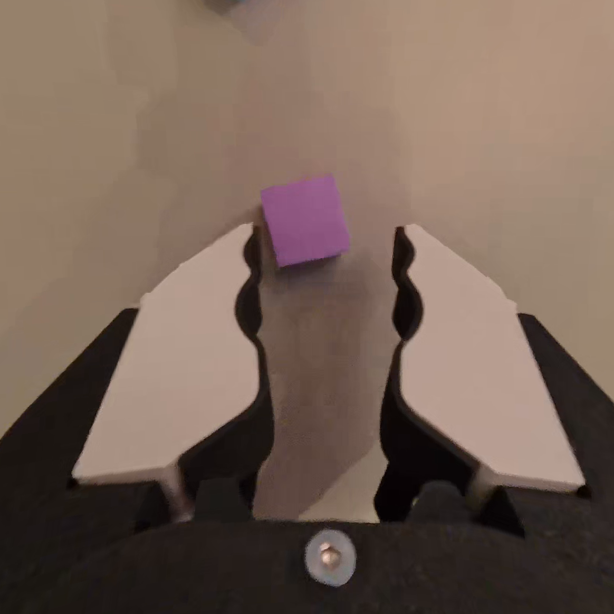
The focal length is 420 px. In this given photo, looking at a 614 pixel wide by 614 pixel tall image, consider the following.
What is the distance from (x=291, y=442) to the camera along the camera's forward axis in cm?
17.0

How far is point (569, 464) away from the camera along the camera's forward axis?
0.211ft

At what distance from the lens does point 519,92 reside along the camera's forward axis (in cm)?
15.8

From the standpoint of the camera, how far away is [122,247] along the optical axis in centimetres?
15.9

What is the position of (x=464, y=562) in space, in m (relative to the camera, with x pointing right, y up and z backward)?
(0.019, -0.029, -0.052)

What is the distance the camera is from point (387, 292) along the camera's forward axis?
6.50 inches

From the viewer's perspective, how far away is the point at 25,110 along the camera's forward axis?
0.152 metres

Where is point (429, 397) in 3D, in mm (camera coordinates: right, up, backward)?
(22, -15, -74)

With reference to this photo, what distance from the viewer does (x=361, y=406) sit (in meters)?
0.170

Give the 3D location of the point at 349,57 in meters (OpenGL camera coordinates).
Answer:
(0.017, 0.097, -0.154)

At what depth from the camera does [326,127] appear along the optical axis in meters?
0.157

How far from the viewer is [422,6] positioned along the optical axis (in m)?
0.152
